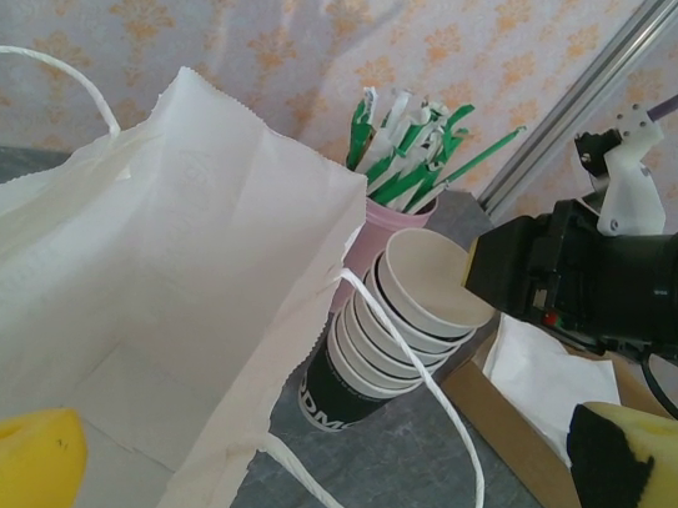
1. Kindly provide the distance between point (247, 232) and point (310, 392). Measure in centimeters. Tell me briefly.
The 3D distance between point (247, 232) and point (310, 392) comes to 20.2 cm.
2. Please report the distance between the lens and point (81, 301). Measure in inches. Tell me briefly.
From the lens, point (81, 301) is about 11.4 in away.
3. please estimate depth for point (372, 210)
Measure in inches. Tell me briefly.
Seen from the camera, point (372, 210) lies at a depth of 17.5 in.
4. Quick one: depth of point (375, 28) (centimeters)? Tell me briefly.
Point (375, 28) is at a depth of 57.6 cm.
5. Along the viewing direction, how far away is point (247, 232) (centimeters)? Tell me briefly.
Along the camera's viewing axis, point (247, 232) is 28.7 cm out.
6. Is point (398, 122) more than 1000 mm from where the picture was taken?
No
